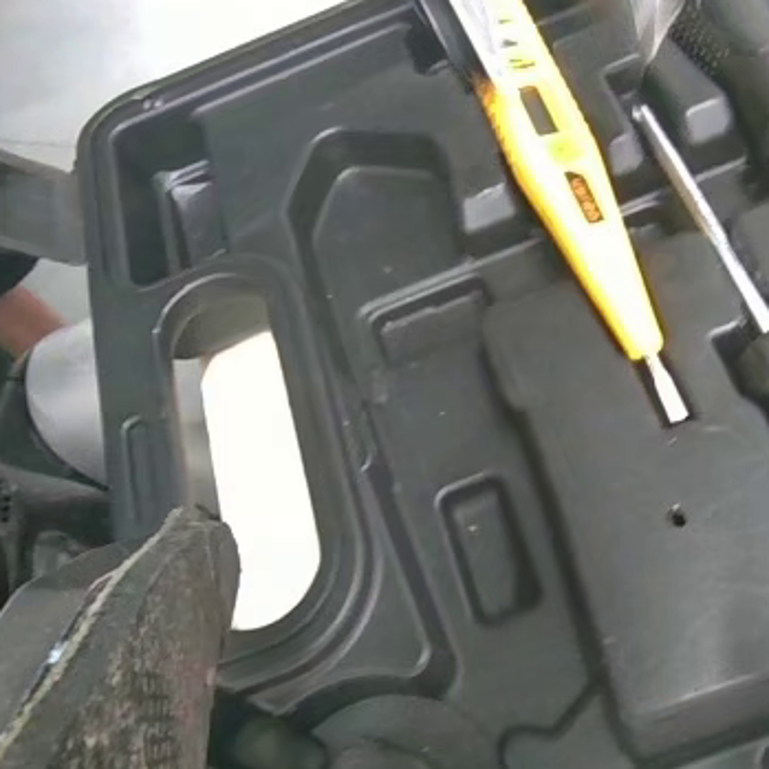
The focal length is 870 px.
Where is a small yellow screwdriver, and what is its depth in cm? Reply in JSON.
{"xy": [534, 111], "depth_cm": 18.9}
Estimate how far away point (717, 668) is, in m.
0.14
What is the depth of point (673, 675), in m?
0.14
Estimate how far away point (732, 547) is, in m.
0.15
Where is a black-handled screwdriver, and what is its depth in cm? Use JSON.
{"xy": [730, 27], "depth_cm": 19.5}
